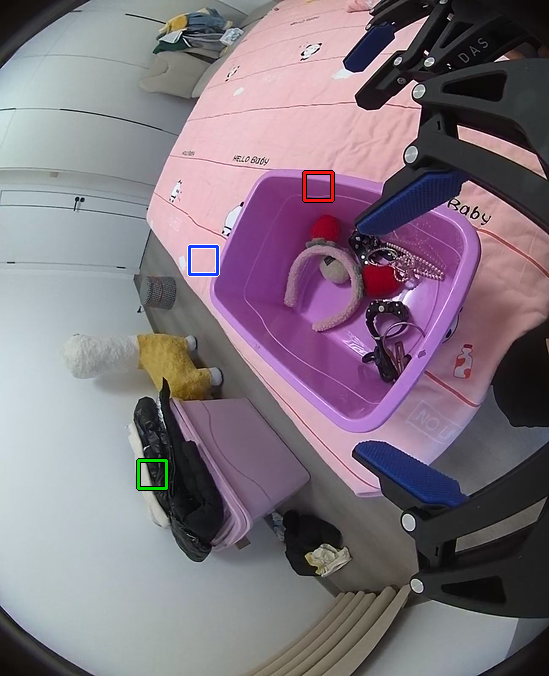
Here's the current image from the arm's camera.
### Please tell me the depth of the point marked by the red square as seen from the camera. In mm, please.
about 322 mm

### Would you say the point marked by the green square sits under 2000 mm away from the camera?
yes

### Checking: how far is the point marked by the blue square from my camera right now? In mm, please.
about 799 mm

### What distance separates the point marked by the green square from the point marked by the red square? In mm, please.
about 1151 mm

